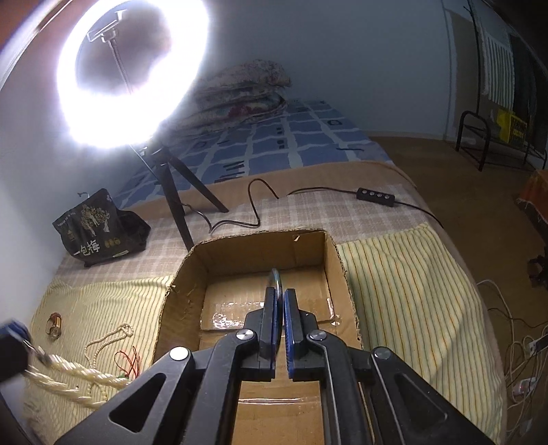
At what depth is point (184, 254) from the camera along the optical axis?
33.3 centimetres

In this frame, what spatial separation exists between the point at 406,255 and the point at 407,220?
0.079m

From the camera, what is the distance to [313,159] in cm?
51.9

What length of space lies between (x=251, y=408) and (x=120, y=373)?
0.196 m

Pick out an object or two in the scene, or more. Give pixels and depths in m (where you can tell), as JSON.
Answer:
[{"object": "switch", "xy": [375, 196], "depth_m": 0.331}, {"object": "box", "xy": [178, 295], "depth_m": 0.209}, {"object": "thin metal bangle", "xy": [274, 278]}]

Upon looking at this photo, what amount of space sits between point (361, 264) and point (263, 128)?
30.23 inches

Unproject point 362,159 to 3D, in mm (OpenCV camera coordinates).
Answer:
(221, -200, 480)

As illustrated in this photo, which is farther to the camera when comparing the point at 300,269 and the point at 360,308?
the point at 300,269

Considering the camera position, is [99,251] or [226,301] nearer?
[226,301]

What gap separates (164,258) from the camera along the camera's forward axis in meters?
0.331

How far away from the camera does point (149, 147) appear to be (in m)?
0.262

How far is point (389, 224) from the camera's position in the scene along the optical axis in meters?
0.294

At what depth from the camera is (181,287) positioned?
8.49 inches

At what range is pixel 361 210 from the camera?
1.082 ft

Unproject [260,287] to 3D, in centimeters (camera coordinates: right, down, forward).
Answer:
(-1.8, 6.1, 25.2)

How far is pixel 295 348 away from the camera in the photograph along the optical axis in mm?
72

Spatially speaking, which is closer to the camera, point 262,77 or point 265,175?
point 265,175

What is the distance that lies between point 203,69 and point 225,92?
29.6 cm
